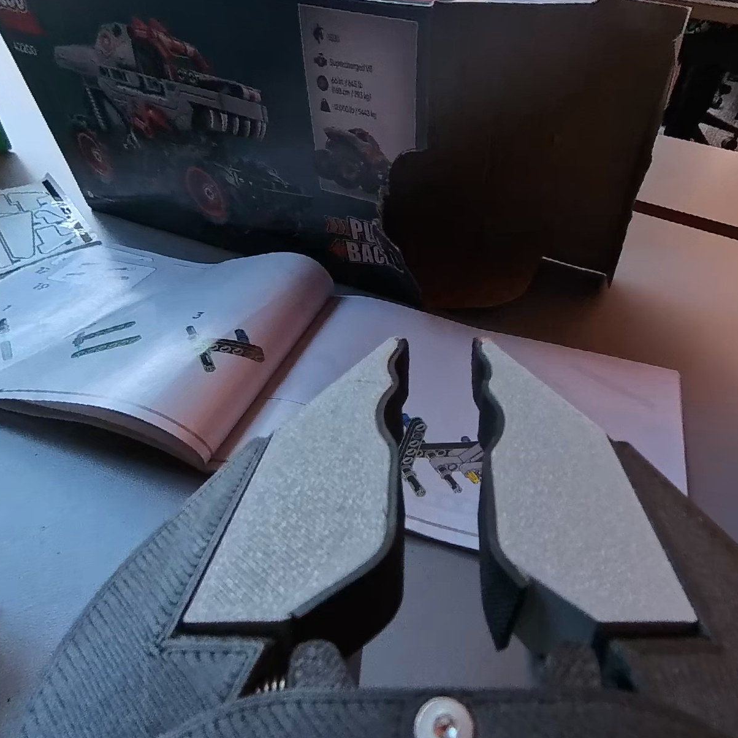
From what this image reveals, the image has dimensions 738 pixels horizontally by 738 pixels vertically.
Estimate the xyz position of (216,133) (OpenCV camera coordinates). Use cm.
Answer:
(-7.7, -12.2, 28.0)

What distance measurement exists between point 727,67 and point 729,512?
160.1 cm

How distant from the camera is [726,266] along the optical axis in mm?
301

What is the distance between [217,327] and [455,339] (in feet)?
0.384

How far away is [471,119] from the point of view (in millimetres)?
217

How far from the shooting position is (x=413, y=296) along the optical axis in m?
0.280

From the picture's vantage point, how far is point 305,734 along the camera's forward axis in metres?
0.049

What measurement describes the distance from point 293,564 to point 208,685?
0.057ft

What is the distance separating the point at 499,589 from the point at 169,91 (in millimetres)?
296

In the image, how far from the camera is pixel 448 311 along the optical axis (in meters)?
0.282

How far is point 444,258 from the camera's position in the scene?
0.898ft

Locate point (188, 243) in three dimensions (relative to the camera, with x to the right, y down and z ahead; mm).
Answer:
(-114, -81, 349)

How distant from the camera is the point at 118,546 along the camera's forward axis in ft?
0.646

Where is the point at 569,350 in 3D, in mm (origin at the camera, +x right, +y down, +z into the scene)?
(108, -10, 251)

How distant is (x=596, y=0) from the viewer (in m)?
0.184

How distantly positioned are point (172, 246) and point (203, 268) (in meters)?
0.042

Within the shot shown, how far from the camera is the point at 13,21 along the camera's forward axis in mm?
304
